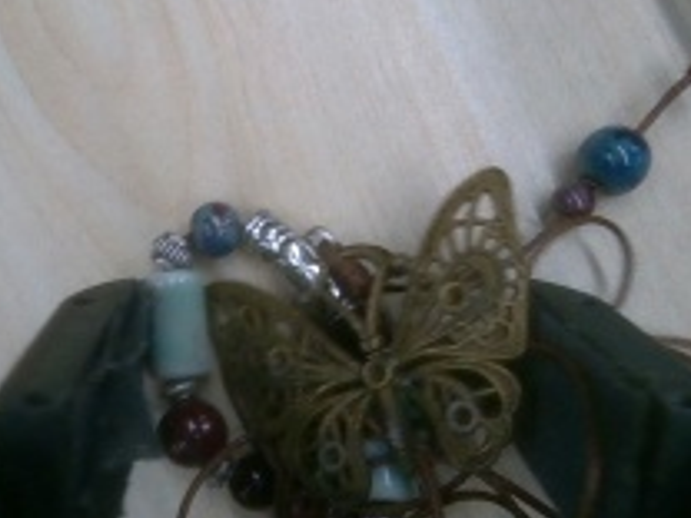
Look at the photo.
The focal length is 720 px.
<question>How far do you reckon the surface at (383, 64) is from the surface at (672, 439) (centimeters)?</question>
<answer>I get 6.9 cm.</answer>
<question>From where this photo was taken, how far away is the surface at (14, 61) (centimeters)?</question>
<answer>Around 11.0 cm.</answer>
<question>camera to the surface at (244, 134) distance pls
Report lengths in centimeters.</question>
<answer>Estimated at 11.1 cm.</answer>
